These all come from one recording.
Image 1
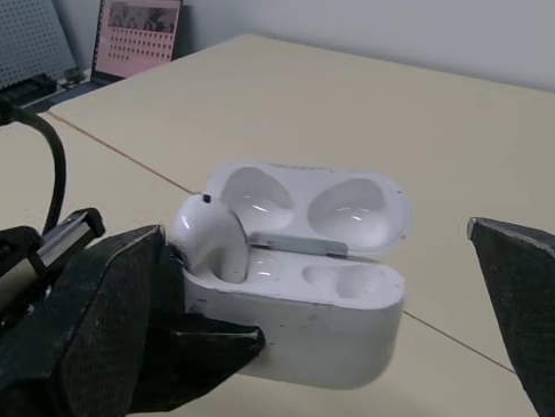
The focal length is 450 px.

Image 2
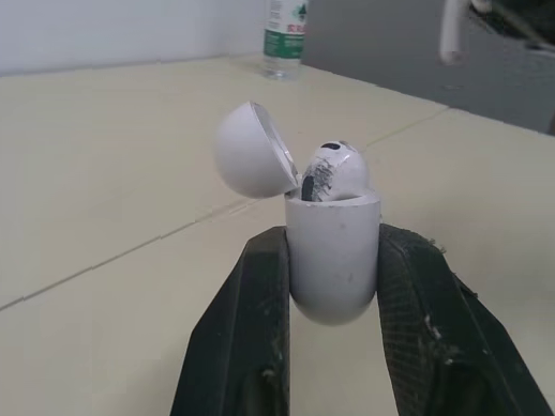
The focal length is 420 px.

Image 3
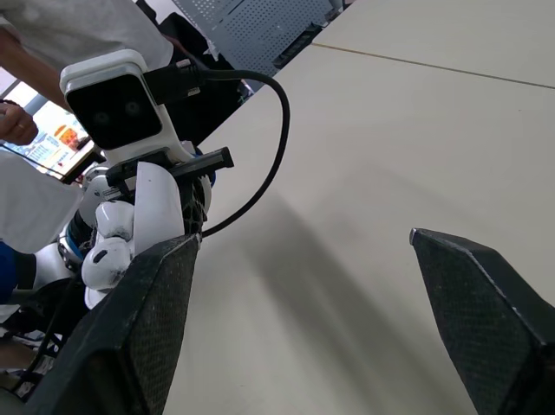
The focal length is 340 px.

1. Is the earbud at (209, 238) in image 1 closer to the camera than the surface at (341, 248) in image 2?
no
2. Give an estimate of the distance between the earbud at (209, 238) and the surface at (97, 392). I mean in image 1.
48 mm
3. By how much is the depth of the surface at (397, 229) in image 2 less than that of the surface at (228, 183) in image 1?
32 mm
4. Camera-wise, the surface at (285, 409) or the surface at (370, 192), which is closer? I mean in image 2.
the surface at (285, 409)
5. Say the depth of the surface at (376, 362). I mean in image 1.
110 mm
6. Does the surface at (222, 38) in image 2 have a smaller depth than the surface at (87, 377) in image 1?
no
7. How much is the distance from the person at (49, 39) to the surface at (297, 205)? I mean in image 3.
912 mm
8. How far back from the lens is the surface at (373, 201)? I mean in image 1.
118 mm
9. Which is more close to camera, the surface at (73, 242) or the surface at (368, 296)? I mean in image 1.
the surface at (368, 296)
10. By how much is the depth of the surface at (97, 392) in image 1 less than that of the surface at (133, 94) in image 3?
113 mm
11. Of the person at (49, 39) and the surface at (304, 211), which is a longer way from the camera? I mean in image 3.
the person at (49, 39)
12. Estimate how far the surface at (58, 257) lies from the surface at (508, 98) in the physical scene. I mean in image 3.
428 mm
